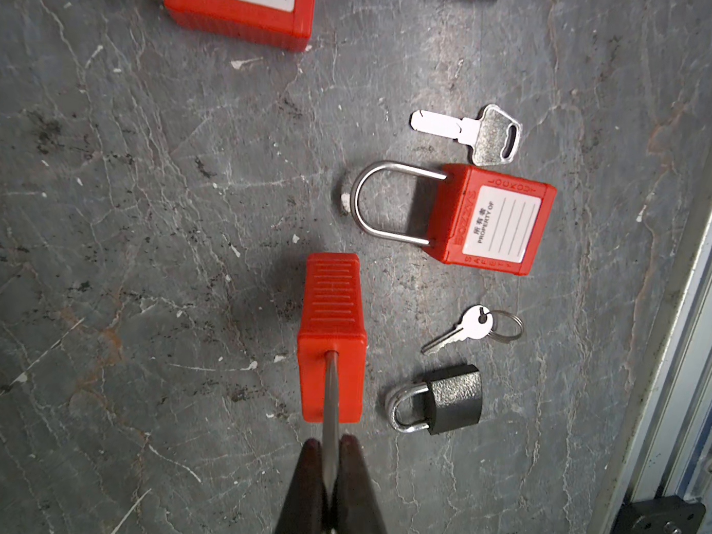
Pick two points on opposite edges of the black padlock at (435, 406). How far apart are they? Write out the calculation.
Actual size ≈ 3.2 cm
Endpoints: (427, 373), (442, 432)
Size in the image = √((442 - 427)² + (432 - 373)²) = 61 px
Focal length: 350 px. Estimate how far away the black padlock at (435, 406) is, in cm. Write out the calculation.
Depth = focal length · actual size / size in the image = 350 · 3.2 / 61 = 18.4 cm
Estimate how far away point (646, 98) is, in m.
0.166
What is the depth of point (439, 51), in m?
0.141
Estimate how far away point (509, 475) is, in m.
0.221
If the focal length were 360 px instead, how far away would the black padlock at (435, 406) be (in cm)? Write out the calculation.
Depth = focal length · actual size / size in the image = 360 · 3.2 / 61 = 18.9 cm
